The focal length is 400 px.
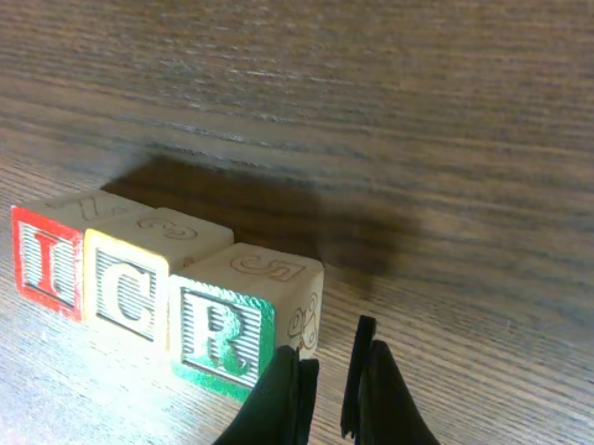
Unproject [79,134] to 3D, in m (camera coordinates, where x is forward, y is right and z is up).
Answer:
(0.146, -0.078, 0.032)

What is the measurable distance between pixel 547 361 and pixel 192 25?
132mm

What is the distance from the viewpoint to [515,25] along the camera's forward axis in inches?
3.33

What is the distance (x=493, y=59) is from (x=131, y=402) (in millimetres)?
178

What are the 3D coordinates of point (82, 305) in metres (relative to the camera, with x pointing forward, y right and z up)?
(0.119, -0.063, -0.025)

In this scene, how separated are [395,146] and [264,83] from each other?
4.1 cm

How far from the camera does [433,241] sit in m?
0.10

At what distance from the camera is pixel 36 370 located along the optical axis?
0.635 ft

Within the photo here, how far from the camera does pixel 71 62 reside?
0.460 ft

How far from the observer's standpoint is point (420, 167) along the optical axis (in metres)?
0.10

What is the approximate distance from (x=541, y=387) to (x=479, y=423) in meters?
0.02

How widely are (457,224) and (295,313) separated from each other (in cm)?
4.6

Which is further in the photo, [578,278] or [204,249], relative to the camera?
[204,249]

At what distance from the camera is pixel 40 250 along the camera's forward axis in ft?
0.40

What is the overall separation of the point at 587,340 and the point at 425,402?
0.04 metres

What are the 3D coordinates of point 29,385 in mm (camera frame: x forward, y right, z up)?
(200, -132, -80)

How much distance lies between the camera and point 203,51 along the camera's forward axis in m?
0.12

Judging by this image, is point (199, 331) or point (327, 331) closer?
point (199, 331)

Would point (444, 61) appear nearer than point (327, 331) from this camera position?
Yes

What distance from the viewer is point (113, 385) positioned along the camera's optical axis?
171mm

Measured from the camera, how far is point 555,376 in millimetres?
97
